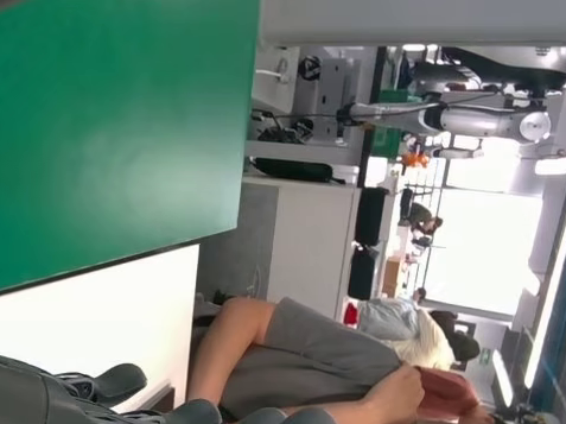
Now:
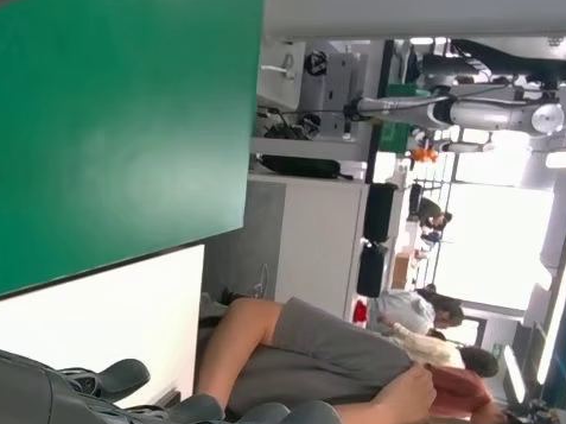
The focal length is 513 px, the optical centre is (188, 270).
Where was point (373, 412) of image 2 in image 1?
[363, 411]
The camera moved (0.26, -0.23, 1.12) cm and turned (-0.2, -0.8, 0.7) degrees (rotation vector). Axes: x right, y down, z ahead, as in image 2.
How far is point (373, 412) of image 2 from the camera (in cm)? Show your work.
In image 1: (363, 411)
Lens distortion: small
Corrected for the turn = (363, 411) rotated by (0.2, 0.8, -0.7) degrees = (373, 408)
Disparity in y = 408 - 412 = -4 px, too small to triangulate
Depth by eye ≈ 77.7 cm
